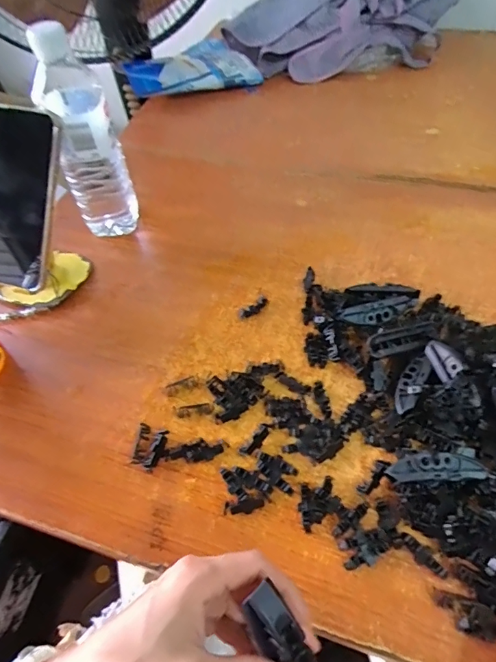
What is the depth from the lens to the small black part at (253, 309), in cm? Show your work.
Opposite edges: (239, 318), (268, 299)
Actual span across the line of sight ~ 3.5 cm
Span in pixels = sqrt((268 - 239)**2 + (318 - 299)**2) = 35 px
Focal length ~ 440 px
Depth = focal length * actual span / span in pixels = 440 * 3.5 / 35 = 44.0 cm
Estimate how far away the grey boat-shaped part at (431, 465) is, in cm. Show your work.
Opposite edges: (385, 473), (487, 469)
Actual span across the line of sight ~ 7.6 cm
Span in pixels = sqrt((487 - 385)**2 + (473 - 469)**2) = 102 px
Depth = focal length * actual span / span in pixels = 440 * 7.6 / 102 = 32.8 cm
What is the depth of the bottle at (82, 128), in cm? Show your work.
Opposite edges: (38, 21), (127, 234)
Actual span across the line of sight ~ 24.4 cm
Span in pixels = sqrt((127 - 38)**2 + (234 - 21)**2) = 231 px
Depth = focal length * actual span / span in pixels = 440 * 24.4 / 231 = 46.5 cm
